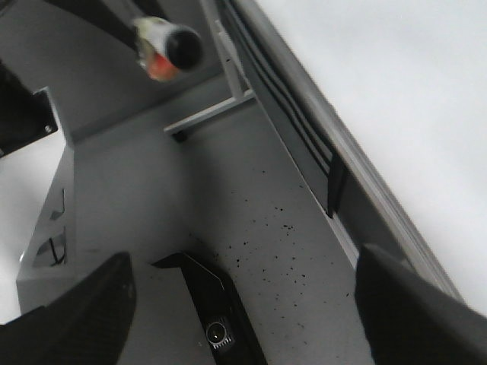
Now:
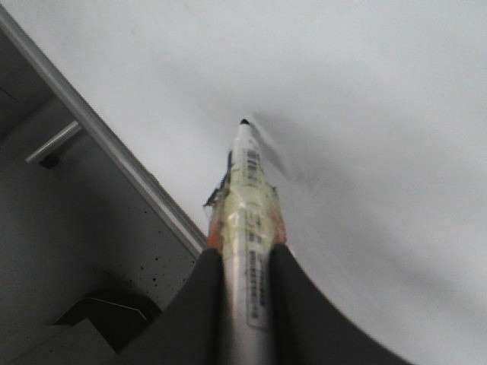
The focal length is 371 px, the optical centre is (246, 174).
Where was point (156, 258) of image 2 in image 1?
[244, 242]
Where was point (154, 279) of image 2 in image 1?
[237, 260]
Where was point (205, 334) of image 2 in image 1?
on the gripper
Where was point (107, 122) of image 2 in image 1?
[311, 64]
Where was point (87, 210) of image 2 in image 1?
[199, 183]
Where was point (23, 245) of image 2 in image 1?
[142, 196]
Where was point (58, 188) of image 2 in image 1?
[182, 158]
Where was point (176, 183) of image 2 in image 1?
[357, 115]
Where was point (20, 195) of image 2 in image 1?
[151, 155]
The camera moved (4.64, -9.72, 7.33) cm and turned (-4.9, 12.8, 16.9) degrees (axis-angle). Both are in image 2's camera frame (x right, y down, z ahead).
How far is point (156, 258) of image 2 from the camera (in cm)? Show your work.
Match in image 1: (244, 242)
Lens distortion: small
With the camera's turn undone = (244, 242) rotated by (4.9, -12.8, -16.9) degrees = (177, 221)
Parallax in y = 221 − 258 = -37 px
Pixels from centre = 221 − 174 = 47 px
Depth = (focal length × move down − pixels from centre × move ahead) / parallax = (371 × (-9.72) − 47 × 7.33) / (-37) = (-3606.12 − 344.51) / (-37) = -3950.63 / (-37) = 106.8 cm
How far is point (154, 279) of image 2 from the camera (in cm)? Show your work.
Match in image 1: (237, 260)
Lens distortion: small
With the camera's turn undone = (237, 260) rotated by (4.9, -12.8, -16.9) degrees = (176, 240)
Parallax in y = 240 − 279 = -39 px
Pixels from centre = 240 − 174 = 66 px
Depth = (focal length × move down − pixels from centre × move ahead) / parallax = (371 × (-9.72) − 66 × 7.33) / (-39) = (-3606.12 − 483.78) / (-39) = -4089.9 / (-39) = 104.9 cm
